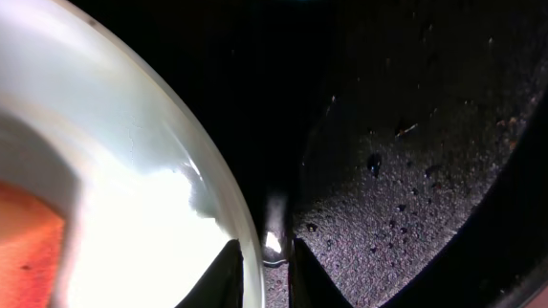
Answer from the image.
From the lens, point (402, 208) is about 10 cm away.
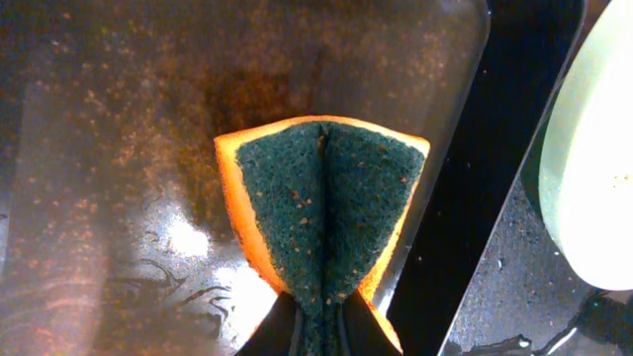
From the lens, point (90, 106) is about 11 cm away.
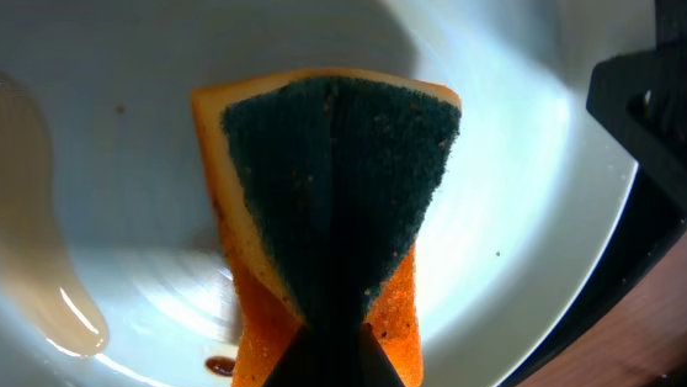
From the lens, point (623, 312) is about 19 cm away.
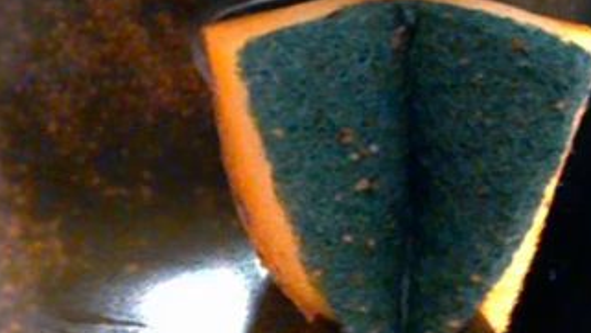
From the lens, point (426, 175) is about 8 cm away.
